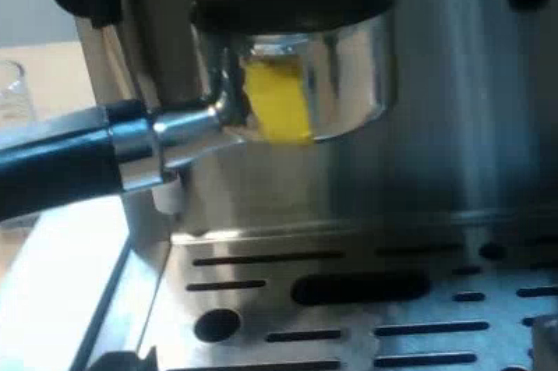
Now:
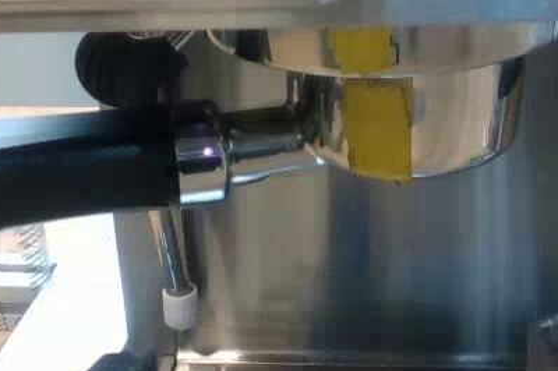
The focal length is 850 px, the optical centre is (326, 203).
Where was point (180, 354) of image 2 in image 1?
[174, 237]
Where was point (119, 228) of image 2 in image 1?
hidden
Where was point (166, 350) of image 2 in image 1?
[161, 236]
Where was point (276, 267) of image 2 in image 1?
[248, 152]
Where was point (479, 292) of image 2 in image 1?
[425, 158]
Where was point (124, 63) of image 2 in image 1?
out of view
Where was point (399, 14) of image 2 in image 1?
out of view
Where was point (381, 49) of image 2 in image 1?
out of view
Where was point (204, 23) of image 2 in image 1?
out of view
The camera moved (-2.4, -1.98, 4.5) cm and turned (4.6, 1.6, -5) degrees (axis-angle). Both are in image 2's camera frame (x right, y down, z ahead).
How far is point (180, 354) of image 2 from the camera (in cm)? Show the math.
In image 1: (174, 237)
Lens distortion: small
Without the rotation = (174, 237) rotated by (-4.6, -1.6, 5) degrees = (143, 291)
Parallax in y = 291 - 354 = -63 px
Pixels from centre = 291 - 203 = 88 px
Depth = (focal length * move down - pixels from centre * move ahead) / parallax = (850 * (-1.98) - 88 * 4.5) / (-63) = (-1683 - 396) / (-63) = -2079 / (-63) = 33.0 cm
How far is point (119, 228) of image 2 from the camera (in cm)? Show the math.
In image 1: hidden, so can't triangulate
Depth by eye ~ 31.6 cm
